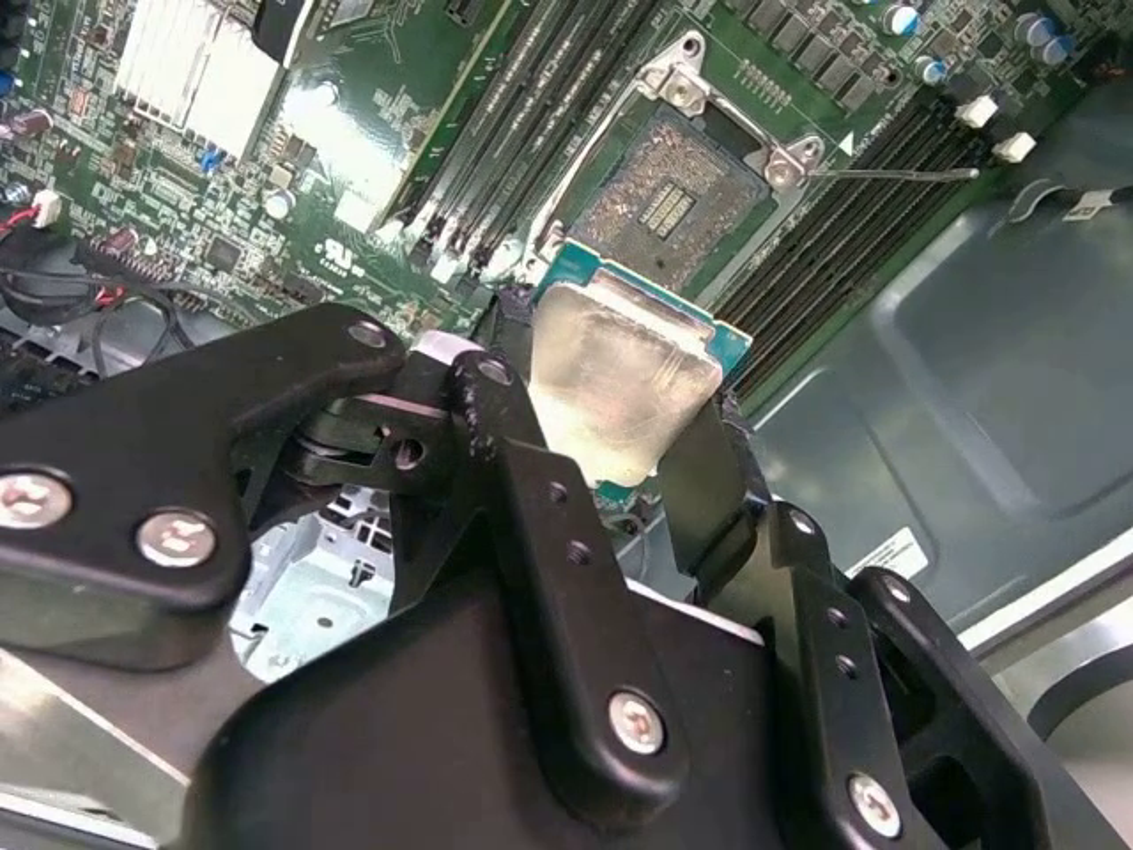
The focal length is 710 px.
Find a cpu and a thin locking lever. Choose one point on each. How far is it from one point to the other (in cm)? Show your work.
Cpu: pixel (611, 381), depth ≈ 14.7 cm
Thin locking lever: pixel (894, 172), depth ≈ 24.8 cm
Difference in the image plane ≈ 13.5 cm
Depth difference = 24.8 - 14.7 = 10.1 cm
Distance = sqrt(difference in the image plane^2 + depth difference^2) = sqrt(13.5^2 + 10.1^2) = 16.9 cm
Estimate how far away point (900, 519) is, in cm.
21.9
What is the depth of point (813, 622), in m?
0.090
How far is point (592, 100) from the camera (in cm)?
23.9
